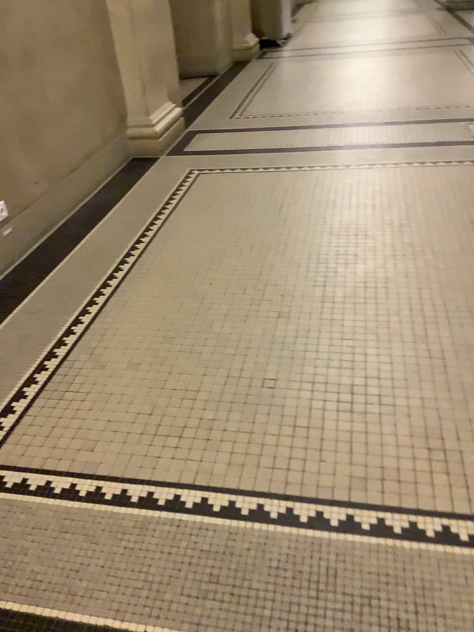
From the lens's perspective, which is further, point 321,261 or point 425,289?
point 321,261

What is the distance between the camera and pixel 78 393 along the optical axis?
6.53 ft

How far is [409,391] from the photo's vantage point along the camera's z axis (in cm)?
186

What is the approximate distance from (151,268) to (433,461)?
167cm

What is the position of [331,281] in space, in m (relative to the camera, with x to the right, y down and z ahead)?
(0.43, -0.15, 2.50)

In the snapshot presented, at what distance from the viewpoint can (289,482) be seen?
1586 millimetres

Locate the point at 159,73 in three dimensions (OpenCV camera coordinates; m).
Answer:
(-0.67, -2.08, 4.69)

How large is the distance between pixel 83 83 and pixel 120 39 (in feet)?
2.16

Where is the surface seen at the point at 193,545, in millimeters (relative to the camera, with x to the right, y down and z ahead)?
(-113, 595, 1442)

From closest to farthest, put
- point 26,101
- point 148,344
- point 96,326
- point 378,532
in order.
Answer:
point 378,532 < point 148,344 < point 96,326 < point 26,101

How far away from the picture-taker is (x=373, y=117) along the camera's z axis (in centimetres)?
471

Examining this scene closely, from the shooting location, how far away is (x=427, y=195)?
3.25m

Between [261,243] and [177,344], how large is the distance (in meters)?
0.94

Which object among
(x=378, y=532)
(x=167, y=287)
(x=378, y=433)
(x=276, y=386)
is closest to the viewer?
(x=378, y=532)

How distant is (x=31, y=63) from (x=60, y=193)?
28.4 inches

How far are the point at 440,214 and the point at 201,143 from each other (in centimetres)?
222

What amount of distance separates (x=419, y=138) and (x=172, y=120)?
2.10 m

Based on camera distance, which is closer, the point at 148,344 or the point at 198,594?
the point at 198,594

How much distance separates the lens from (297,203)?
3.33 metres

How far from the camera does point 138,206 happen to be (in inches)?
139

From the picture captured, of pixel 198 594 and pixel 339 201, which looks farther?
pixel 339 201

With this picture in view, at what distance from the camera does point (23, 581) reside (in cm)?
140

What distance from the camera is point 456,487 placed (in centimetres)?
152
